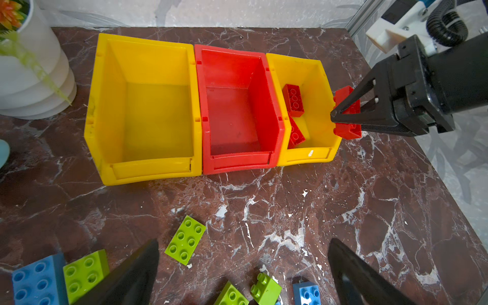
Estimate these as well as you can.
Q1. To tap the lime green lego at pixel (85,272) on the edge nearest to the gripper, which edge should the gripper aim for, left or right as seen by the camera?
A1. right

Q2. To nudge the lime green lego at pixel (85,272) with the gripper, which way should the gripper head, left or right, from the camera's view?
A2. left

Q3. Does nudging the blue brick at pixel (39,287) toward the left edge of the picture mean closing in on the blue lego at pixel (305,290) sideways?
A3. no

